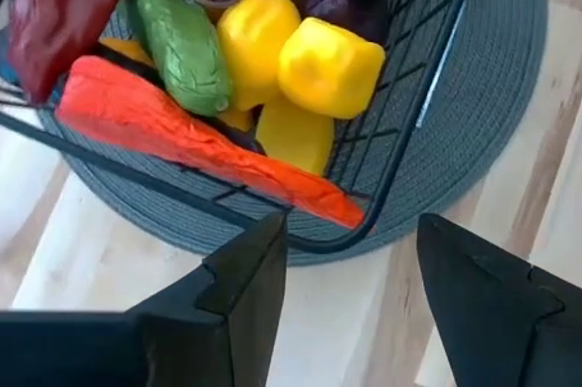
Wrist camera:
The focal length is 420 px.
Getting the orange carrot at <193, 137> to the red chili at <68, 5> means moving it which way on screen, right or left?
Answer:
left
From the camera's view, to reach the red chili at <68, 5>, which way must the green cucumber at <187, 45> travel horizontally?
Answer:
left
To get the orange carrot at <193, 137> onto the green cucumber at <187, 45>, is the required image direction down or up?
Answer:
up
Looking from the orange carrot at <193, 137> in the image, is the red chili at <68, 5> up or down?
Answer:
up
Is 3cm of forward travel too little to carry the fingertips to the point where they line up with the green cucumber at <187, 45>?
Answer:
Yes.
